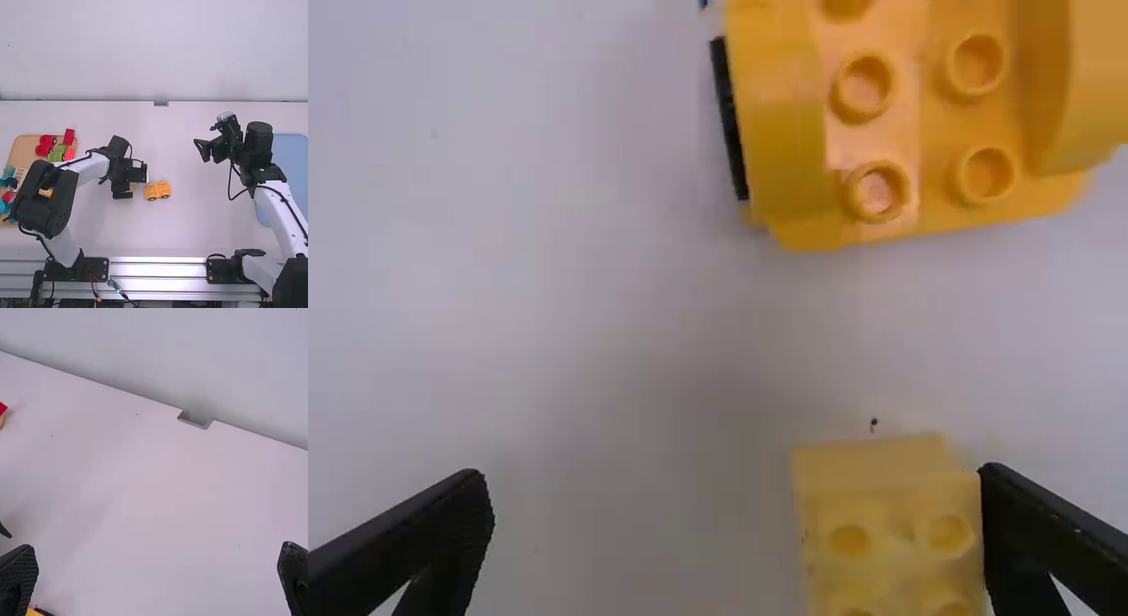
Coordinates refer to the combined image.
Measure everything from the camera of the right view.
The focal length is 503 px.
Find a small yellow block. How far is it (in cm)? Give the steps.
Position in the image: (891, 493)
Edge pixels: (801, 533), (982, 523)
Size in pixels = sqrt((982 - 801)^2 + (533 - 523)^2) = 181 px
Physical size ≈ 3.0 cm
Depth = focal length * physical size / size in pixels = 503 * 3.0 / 181 = 8.3 cm
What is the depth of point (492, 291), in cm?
10.4
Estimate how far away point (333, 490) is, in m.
0.113
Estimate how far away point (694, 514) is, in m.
0.109
